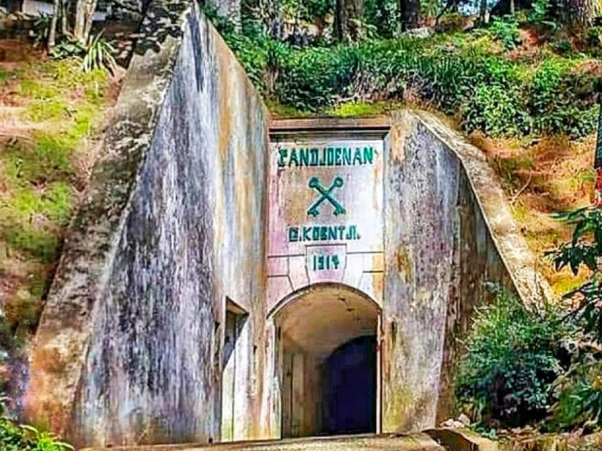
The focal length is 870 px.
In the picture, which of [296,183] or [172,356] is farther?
[296,183]

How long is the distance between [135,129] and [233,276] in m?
3.01

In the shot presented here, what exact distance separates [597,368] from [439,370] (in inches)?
162

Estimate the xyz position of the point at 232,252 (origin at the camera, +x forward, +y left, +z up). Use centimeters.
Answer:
(787, 62, -24)

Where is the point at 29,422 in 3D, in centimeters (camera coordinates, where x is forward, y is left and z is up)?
(375, 115, -84)

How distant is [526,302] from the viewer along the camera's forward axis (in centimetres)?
586

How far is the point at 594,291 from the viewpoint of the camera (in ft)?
9.15

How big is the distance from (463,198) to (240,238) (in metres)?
2.14

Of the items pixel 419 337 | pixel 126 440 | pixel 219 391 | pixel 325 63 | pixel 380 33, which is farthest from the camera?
pixel 380 33

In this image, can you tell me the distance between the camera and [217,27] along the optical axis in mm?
11225

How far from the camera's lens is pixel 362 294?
1004 cm

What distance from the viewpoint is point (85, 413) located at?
4.02 m

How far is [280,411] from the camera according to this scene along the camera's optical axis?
1090 centimetres

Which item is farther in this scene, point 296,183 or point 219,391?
point 296,183

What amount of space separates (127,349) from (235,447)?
3.43 feet

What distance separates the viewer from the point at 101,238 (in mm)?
4422

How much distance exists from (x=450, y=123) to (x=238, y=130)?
3369 mm

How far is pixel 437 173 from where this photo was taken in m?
9.01

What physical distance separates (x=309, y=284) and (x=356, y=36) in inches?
237

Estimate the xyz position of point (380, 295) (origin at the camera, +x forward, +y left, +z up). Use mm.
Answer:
(9903, -909, -798)

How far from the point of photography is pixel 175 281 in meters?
5.70

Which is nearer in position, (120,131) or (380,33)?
(120,131)

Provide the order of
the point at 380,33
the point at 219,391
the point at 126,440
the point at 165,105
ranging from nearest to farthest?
the point at 126,440, the point at 165,105, the point at 219,391, the point at 380,33
